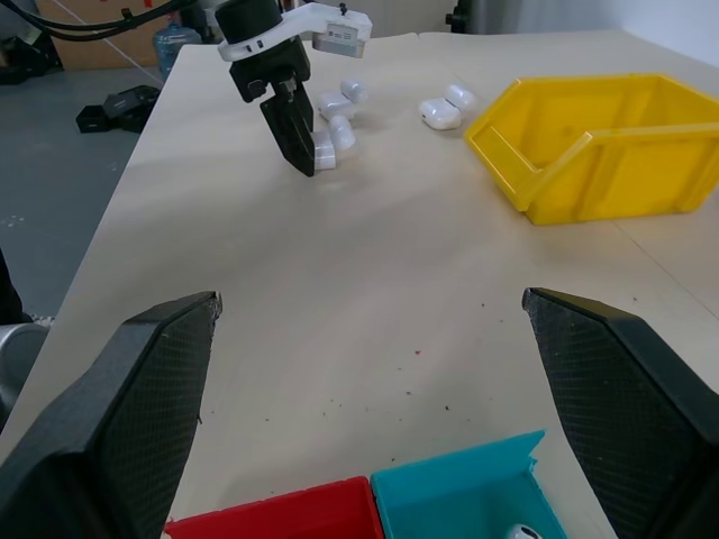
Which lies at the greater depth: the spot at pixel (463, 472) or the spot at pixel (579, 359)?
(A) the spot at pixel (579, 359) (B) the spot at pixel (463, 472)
(B) the spot at pixel (463, 472)
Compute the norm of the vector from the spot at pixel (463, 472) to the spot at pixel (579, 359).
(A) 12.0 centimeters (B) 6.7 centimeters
(A) 12.0 centimeters
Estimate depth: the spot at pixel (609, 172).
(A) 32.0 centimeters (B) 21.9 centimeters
(A) 32.0 centimeters
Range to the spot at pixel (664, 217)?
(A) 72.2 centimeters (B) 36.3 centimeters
(B) 36.3 centimeters
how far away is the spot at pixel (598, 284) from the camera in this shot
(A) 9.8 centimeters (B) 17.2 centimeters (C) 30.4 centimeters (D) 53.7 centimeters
(C) 30.4 centimeters
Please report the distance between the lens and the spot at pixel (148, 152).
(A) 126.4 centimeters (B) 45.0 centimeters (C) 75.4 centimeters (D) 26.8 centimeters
(B) 45.0 centimeters
